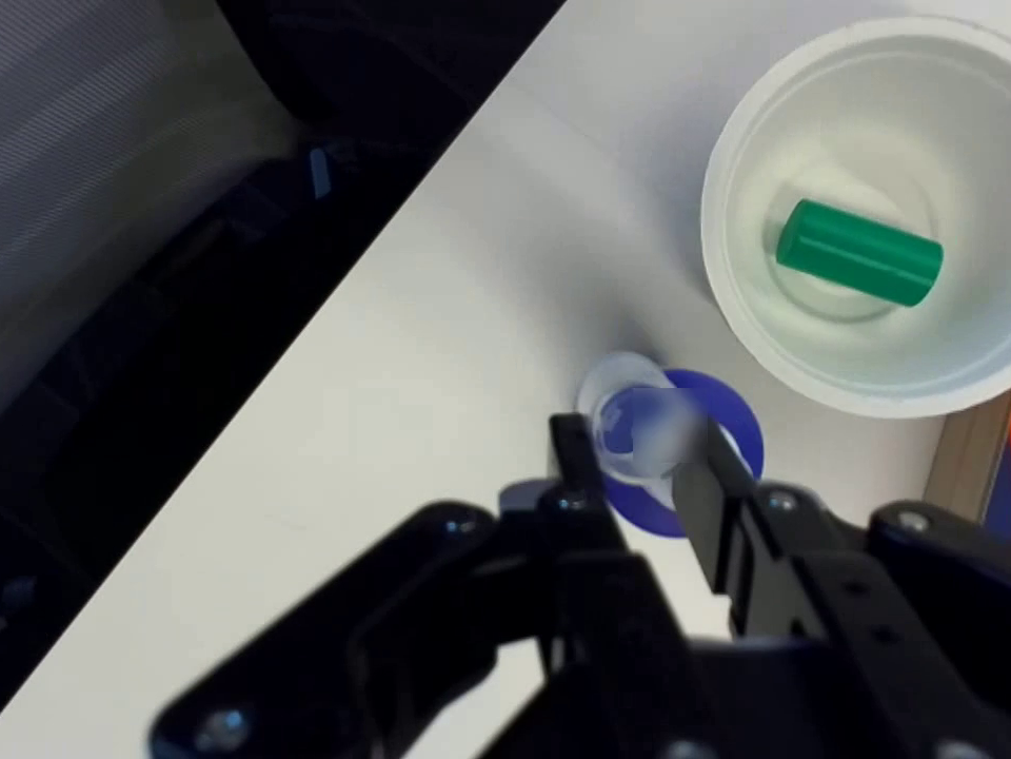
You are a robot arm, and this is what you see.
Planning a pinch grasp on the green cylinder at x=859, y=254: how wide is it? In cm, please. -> 3.0cm.
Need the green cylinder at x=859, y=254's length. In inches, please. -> 2.6in.
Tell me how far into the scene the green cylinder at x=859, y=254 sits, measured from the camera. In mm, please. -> 333mm.
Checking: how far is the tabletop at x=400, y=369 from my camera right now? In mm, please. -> 377mm.
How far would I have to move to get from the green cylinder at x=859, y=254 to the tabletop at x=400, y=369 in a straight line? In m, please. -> 0.213m.
